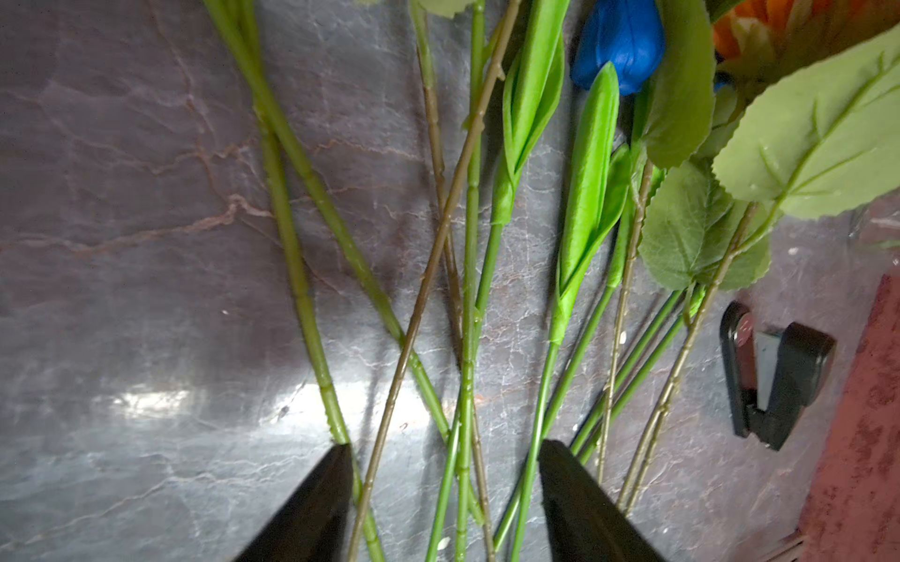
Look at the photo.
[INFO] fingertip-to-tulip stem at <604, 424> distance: 15.2 centimetres
